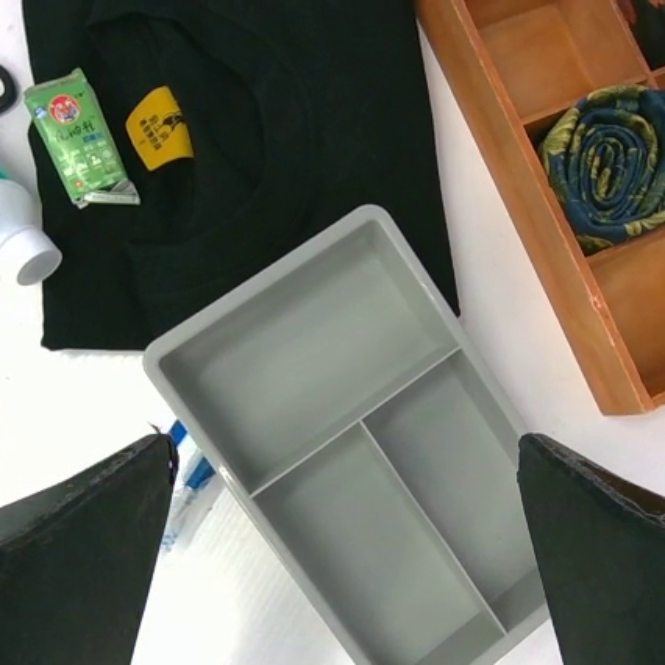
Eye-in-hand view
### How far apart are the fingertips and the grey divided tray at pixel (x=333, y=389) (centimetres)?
19.1

